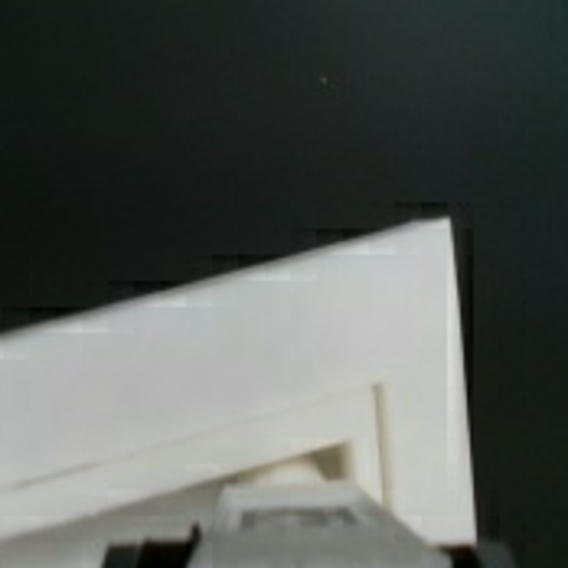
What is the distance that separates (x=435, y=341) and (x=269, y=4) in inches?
2.86

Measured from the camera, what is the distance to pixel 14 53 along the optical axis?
14.8 centimetres

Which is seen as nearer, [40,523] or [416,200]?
[40,523]

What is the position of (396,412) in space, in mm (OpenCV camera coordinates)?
(28, 18, 131)

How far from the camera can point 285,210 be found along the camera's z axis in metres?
0.155

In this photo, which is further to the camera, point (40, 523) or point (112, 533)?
point (112, 533)

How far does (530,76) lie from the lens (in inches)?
6.31

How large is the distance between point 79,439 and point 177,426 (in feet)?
0.078

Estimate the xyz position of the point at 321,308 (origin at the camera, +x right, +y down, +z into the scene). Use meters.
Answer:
(0.009, 0.003, 0.129)

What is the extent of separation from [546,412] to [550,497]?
15 millimetres

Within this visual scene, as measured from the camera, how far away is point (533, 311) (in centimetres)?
16.2

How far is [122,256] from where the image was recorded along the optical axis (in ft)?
0.498

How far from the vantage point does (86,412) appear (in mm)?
125

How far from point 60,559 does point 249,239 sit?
77 millimetres

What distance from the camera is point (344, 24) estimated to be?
155mm

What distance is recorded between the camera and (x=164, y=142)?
15.2 cm

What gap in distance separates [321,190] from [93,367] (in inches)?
2.81

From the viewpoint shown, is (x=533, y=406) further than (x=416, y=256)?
Yes

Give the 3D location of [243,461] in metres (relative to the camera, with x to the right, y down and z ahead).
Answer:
(-0.010, 0.025, 0.128)

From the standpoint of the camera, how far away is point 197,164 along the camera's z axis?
0.502 feet
